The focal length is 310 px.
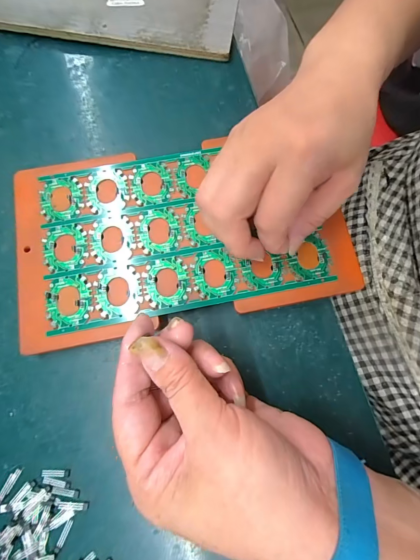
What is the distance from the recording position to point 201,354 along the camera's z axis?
16.4 cm

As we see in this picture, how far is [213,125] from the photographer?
259 mm

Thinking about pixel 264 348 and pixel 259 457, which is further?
pixel 264 348

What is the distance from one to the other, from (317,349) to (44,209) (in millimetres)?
224

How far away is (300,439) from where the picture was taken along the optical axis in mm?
152

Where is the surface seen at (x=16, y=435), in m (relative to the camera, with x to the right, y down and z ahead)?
(-0.127, 0.102, 0.215)

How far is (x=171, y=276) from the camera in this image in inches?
8.57

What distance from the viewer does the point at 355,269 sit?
0.22 m

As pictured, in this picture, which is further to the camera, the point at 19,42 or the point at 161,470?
the point at 19,42

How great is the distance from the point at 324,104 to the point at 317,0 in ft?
5.02

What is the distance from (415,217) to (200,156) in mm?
164

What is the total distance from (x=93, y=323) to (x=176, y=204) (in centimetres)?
10.2

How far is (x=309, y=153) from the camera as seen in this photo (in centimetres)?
15.0

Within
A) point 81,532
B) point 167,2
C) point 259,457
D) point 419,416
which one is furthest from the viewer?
point 167,2

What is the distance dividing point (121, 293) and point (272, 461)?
0.14 metres

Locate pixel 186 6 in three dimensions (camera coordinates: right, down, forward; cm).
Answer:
(-2.1, -25.2, 27.1)

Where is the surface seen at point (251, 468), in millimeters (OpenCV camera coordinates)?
(16, 72, 122)

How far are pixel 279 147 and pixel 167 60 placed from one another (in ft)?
0.64

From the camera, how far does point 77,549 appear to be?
20.0cm

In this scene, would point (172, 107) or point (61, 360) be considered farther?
point (172, 107)

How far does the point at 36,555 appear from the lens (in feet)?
0.65

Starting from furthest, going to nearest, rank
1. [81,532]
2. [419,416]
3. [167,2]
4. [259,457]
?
[167,2], [419,416], [81,532], [259,457]

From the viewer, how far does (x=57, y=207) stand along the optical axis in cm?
23.0
